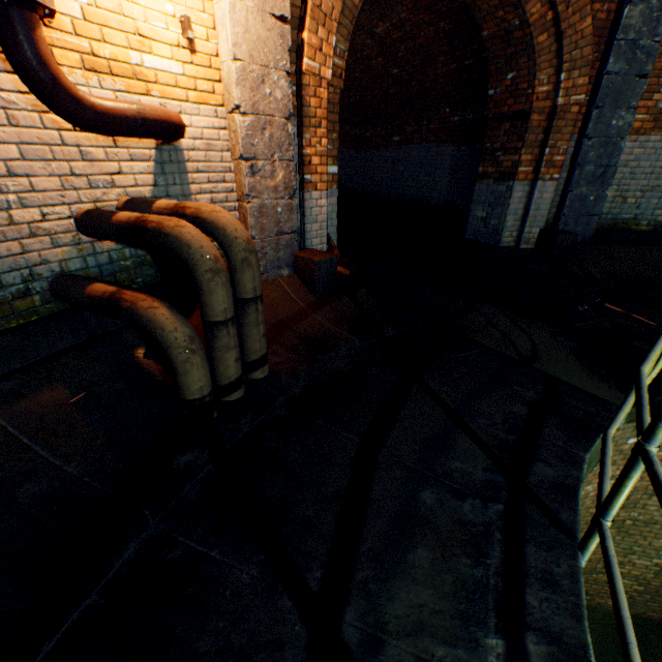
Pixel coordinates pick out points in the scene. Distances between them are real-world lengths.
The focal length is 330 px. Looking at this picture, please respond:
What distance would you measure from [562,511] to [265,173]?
363 centimetres

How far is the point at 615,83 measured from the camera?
4.81m

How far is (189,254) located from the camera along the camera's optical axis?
6.58 ft

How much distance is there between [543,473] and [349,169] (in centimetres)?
1202

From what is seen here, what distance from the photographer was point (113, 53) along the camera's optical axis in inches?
92.6

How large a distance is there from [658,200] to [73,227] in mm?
8232

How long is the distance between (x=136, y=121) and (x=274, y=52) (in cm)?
166

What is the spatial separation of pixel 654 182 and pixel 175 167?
732cm

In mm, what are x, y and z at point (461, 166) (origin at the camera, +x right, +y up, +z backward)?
(2886, 3639, -7301)

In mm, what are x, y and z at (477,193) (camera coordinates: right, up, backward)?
(2757, 2581, -6234)

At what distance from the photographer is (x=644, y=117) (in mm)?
5160

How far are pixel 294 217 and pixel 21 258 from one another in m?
2.47

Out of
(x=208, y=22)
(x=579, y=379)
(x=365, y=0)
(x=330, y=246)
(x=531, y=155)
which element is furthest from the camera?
(x=365, y=0)

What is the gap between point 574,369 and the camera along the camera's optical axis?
3.76 meters

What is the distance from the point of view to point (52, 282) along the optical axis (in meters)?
2.36

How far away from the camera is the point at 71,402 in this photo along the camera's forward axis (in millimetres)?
2164

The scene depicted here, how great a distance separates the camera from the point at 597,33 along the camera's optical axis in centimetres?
470

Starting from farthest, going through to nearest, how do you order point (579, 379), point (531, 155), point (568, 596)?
1. point (531, 155)
2. point (579, 379)
3. point (568, 596)

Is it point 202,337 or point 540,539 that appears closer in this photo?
point 540,539

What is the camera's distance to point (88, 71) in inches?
89.3

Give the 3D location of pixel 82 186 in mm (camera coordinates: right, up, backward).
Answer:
(-1798, 1043, -2393)

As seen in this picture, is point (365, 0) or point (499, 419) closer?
point (499, 419)

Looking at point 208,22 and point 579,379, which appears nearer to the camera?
point 208,22
